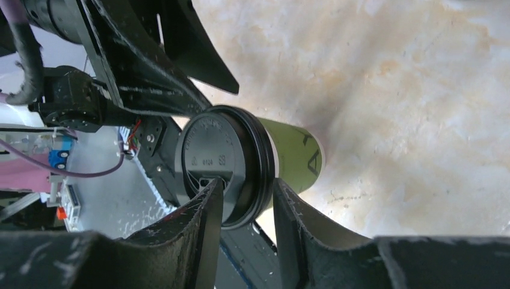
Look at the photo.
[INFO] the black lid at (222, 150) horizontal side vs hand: left
